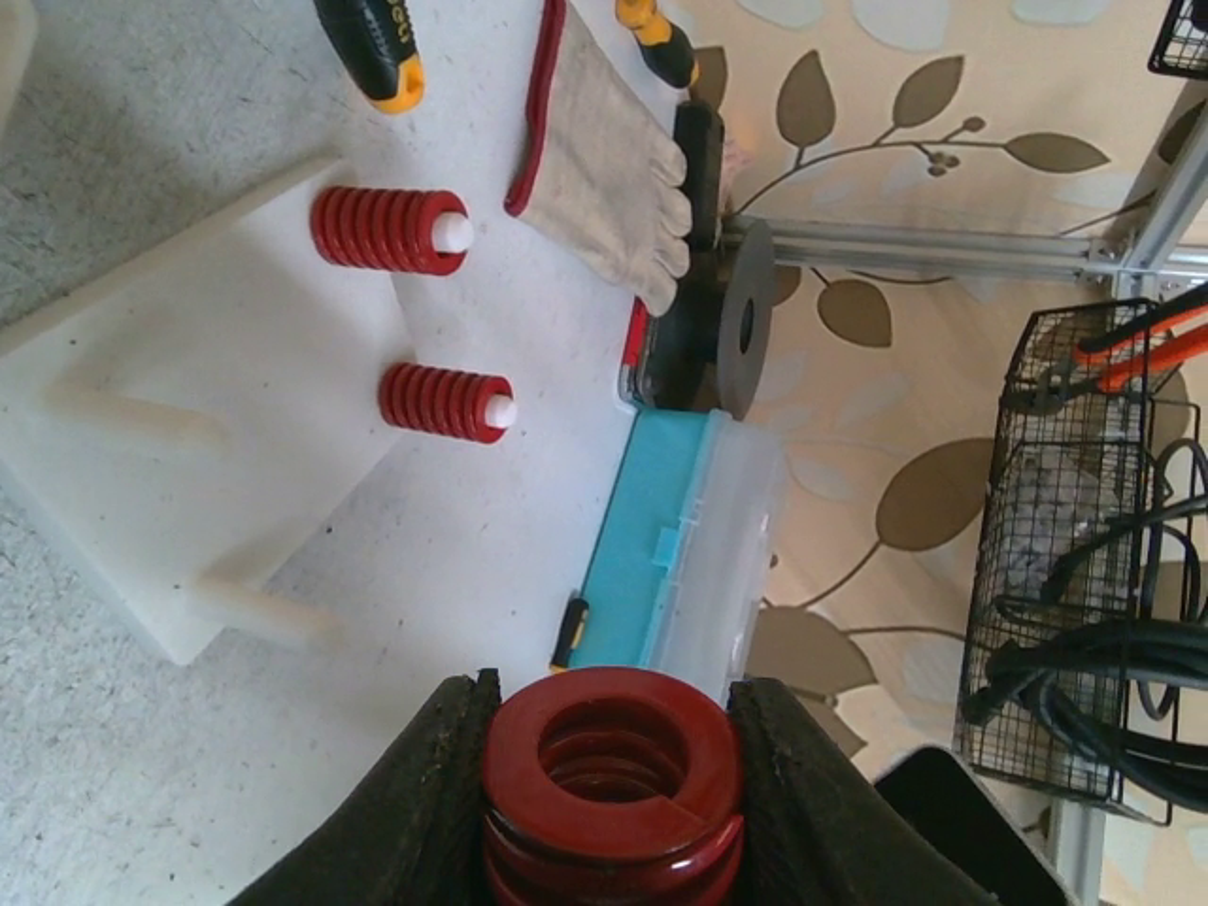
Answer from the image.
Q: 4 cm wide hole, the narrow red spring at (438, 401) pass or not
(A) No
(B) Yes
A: (B) Yes
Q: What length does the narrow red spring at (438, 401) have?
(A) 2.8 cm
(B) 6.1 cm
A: (B) 6.1 cm
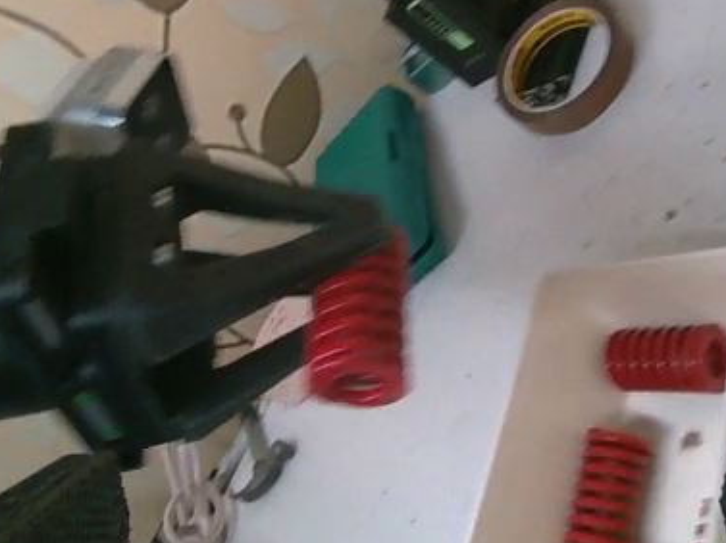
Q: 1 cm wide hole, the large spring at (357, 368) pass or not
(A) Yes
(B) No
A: (B) No
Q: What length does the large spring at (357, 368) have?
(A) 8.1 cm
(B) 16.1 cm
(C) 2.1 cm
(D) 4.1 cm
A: (D) 4.1 cm
